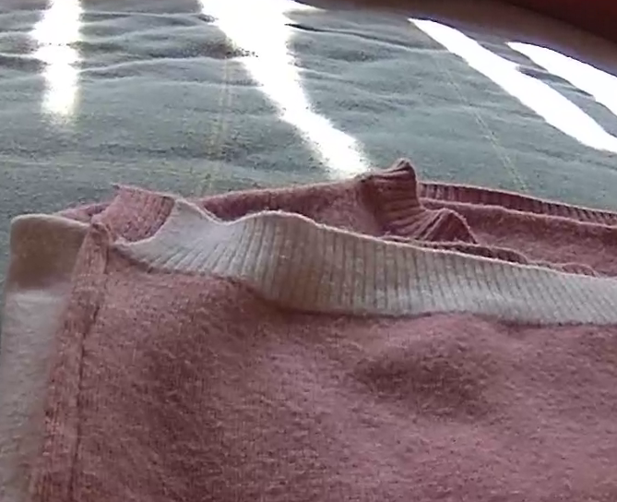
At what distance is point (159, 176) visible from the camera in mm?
296

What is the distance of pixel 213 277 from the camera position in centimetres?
21.7

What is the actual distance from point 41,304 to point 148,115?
0.170 m

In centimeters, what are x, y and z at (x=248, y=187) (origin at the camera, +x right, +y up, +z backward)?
(-2.7, 2.8, -30.1)

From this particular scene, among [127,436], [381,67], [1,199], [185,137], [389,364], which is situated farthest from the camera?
[381,67]

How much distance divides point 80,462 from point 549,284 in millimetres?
184

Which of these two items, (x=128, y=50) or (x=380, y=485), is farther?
(x=128, y=50)

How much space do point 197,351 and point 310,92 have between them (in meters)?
0.256

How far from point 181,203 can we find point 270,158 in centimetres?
8.9

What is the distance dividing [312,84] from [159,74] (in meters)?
0.095

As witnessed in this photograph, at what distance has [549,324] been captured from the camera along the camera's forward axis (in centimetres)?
23.2

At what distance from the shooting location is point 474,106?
451 mm

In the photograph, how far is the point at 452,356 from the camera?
0.679ft

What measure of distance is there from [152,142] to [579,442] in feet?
0.763

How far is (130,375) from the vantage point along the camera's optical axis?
0.578 ft

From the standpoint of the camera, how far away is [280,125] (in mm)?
359

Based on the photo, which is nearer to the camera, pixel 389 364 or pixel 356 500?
pixel 356 500

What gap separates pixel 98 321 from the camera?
0.187 metres

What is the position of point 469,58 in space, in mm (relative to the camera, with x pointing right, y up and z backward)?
(126, 160, -534)

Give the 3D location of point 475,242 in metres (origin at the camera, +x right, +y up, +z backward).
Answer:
(0.070, 0.004, -0.283)

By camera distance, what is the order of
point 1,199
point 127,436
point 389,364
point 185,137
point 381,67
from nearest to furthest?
point 127,436 < point 389,364 < point 1,199 < point 185,137 < point 381,67

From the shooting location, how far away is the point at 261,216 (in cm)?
24.2

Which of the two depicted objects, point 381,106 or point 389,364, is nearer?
point 389,364
